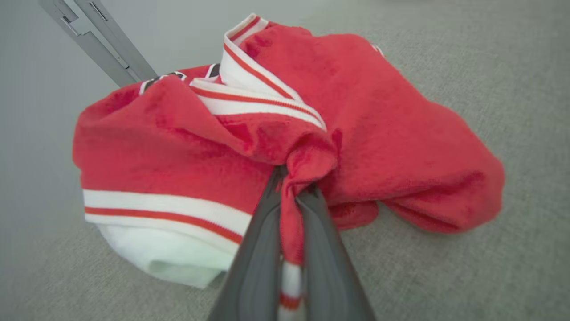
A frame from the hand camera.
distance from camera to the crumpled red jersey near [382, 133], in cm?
10.5 centimeters
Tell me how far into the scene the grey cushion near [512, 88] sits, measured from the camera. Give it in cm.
15.2 centimeters
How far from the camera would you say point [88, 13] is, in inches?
15.1 inches
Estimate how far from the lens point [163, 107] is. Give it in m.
0.108 meters
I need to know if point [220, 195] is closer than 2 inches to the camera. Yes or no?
No
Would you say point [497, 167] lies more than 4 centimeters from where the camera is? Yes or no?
Yes
